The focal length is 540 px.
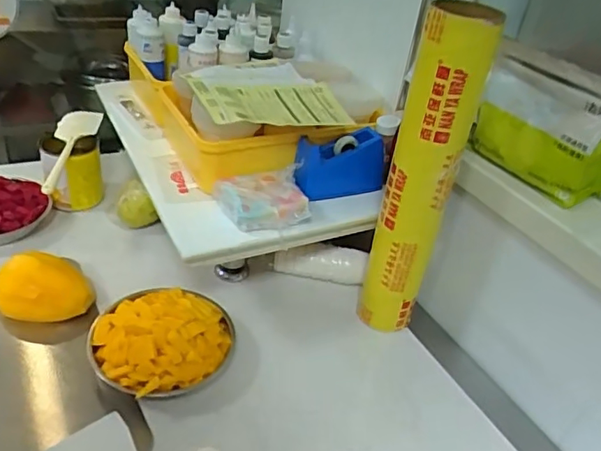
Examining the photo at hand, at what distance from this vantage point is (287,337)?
0.806m

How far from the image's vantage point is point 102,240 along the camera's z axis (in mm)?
931

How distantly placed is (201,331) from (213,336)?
1.9 cm

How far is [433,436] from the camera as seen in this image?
67.8cm

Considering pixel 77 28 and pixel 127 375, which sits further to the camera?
pixel 77 28

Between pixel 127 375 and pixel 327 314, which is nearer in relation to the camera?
pixel 127 375

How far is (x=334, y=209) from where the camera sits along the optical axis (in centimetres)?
77.1

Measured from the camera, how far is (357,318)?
2.733 ft

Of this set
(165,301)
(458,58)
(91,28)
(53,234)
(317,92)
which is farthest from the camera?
(91,28)

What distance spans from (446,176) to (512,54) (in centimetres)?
18.1

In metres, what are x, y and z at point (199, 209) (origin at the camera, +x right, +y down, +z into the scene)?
(-0.140, -0.023, 0.750)

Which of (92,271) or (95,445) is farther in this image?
(92,271)

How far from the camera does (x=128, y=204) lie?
0.930 meters

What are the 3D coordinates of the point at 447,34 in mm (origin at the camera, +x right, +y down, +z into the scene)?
(158, -206, 578)

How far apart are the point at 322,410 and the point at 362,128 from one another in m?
0.409

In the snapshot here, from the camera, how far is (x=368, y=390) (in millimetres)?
732

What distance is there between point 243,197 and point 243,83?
0.193 m

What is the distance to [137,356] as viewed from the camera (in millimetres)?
658

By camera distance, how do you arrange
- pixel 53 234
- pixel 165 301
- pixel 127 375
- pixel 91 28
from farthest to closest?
1. pixel 91 28
2. pixel 53 234
3. pixel 165 301
4. pixel 127 375

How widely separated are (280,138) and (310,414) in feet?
1.255

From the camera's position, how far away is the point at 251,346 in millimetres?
778

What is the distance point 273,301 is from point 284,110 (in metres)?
0.306

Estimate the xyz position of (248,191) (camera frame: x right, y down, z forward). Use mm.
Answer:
(-71, -46, 725)
